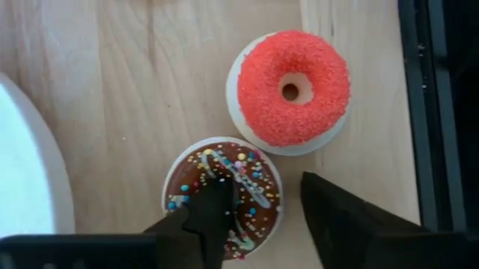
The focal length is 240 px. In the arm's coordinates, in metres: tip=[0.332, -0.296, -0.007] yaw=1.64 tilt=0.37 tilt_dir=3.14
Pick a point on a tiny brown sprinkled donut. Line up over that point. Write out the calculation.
Tiny brown sprinkled donut: pixel (246, 168)
Where the gripper would land: (263, 178)
Error right in the picture ≈ -0.008 m
Error up in the picture ≈ 0.007 m
Picture right, in the arm's axes = (cos(yaw), sin(yaw)) = (cos(1.64), sin(1.64)) = (-0.069, 0.998)
Picture up, in the arm's axes = (-sin(yaw), cos(yaw)) = (-0.998, -0.069)
Move = error right * picture right + error up * picture up = -0.008 * (-0.069, 0.998) + 0.007 * (-0.998, -0.069) = (-0.006, -0.008) m
New position = tip + move = (0.332, -0.296) + (-0.006, -0.008) = (0.326, -0.304) m
Length of the move = sqrt((-0.006)^2 + (-0.008)^2) = 0.010 m
Lined up before the move (within 0.02 m)? 0.010 < 0.02, so yes
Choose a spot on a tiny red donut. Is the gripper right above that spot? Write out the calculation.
Tiny red donut: pixel (292, 86)
Where the gripper would land: (263, 178)
Error right in the picture ≈ 0.010 m
Error up in the picture ≈ 0.038 m
Picture right, in the arm's axes = (cos(yaw), sin(yaw)) = (cos(1.64), sin(1.64)) = (-0.069, 0.998)
Picture up, in the arm's axes = (-sin(yaw), cos(yaw)) = (-0.998, -0.069)
Move = error right * picture right + error up * picture up = 0.010 * (-0.069, 0.998) + 0.038 * (-0.998, -0.069) = (-0.039, 0.007) m
New position = tip + move = (0.332, -0.296) + (-0.039, 0.007) = (0.293, -0.289) m
Length of the move = sqrt((-0.039)^2 + 0.007^2) = 0.040 m
Lined up (within 0.02 m)? 0.040 >= 0.02, so no
